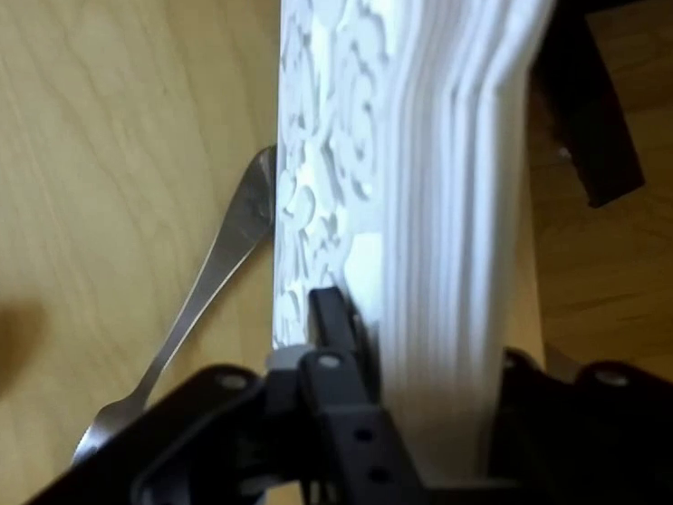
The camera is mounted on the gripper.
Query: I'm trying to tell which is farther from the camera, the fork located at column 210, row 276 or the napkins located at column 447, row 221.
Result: the fork
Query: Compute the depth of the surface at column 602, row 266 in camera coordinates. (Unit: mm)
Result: 1090 millimeters
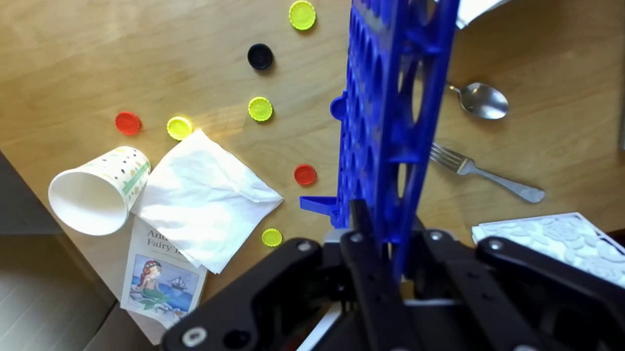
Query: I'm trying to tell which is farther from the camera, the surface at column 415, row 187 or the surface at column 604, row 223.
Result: the surface at column 604, row 223
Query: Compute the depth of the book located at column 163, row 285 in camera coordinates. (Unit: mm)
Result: 581 millimeters
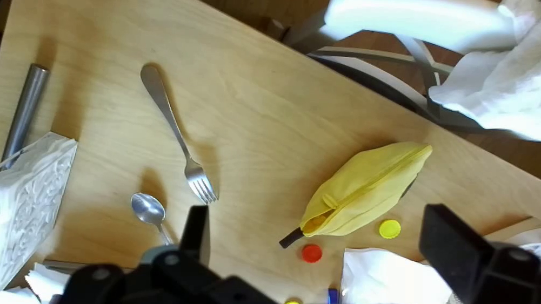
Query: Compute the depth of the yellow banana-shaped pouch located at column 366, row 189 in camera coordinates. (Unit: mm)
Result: 542 millimeters
